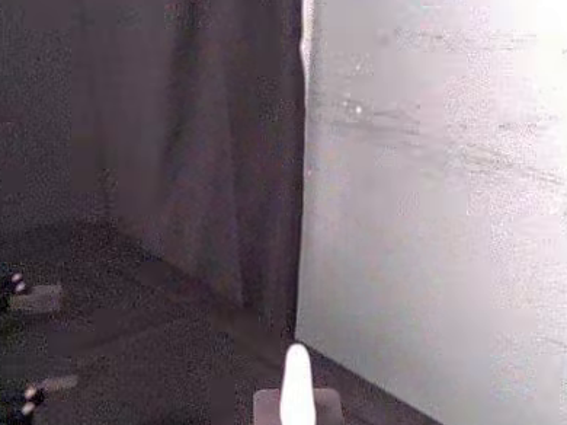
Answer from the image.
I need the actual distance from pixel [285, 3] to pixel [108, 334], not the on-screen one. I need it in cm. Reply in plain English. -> approx 52.2 centimetres
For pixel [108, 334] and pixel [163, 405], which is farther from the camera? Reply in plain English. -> Pixel [108, 334] is deeper.
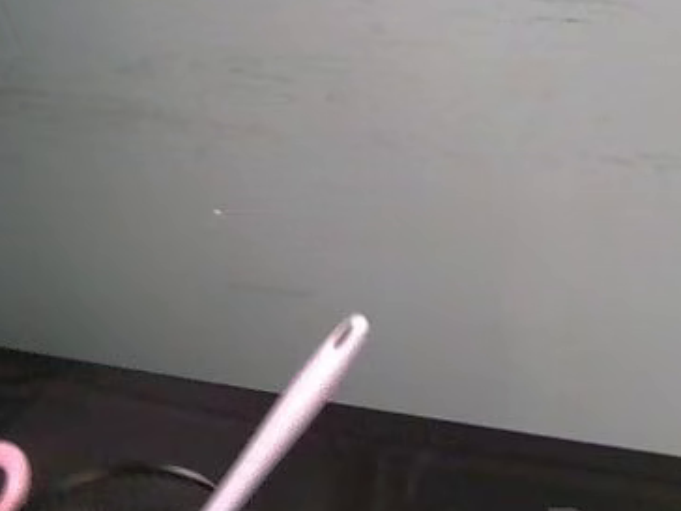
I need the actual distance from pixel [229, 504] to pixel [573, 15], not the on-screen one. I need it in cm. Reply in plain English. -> approx 59.2 centimetres
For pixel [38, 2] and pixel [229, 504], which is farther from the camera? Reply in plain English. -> Pixel [38, 2] is deeper.
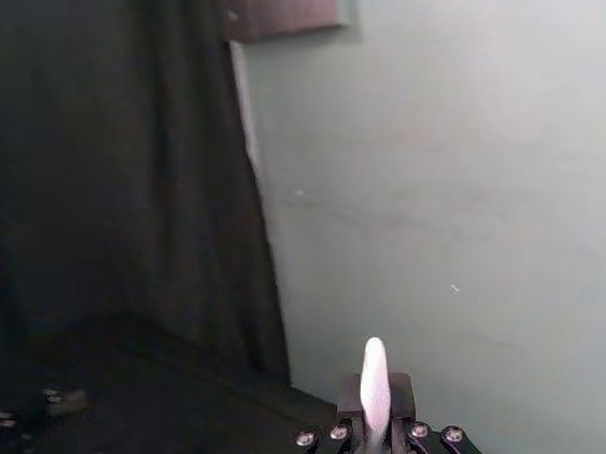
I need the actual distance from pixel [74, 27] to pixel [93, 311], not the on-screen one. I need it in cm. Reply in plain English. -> approx 51.2 centimetres
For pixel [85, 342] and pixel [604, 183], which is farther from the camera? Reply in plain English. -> Pixel [85, 342] is deeper.
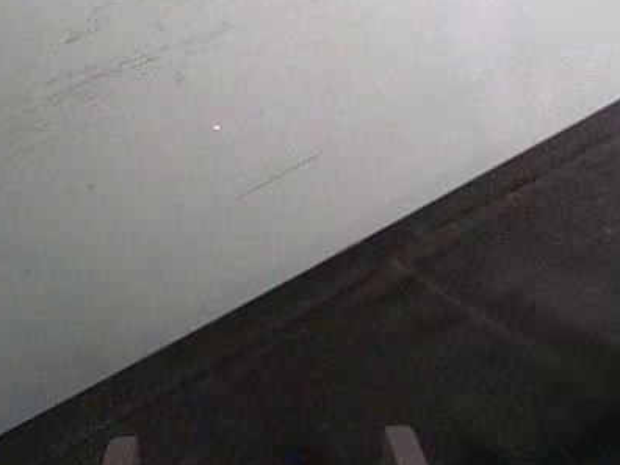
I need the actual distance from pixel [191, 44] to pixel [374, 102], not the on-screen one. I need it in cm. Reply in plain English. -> approx 24.8 centimetres
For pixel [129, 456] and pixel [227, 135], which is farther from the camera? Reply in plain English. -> Pixel [227, 135] is deeper.
